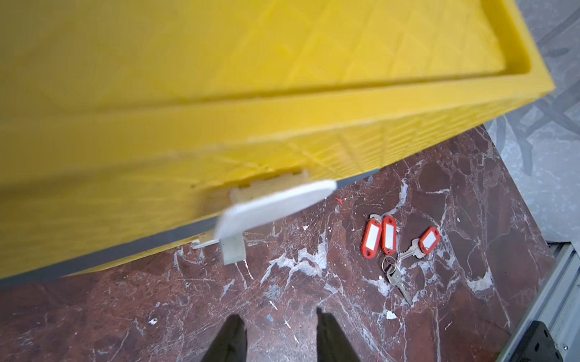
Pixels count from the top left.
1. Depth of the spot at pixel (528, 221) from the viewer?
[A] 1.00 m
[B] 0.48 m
B
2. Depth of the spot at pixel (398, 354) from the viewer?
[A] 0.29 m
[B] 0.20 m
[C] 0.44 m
A
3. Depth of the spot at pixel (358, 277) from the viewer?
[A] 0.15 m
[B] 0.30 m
B
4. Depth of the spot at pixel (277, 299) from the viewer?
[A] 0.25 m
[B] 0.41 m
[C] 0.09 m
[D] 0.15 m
A
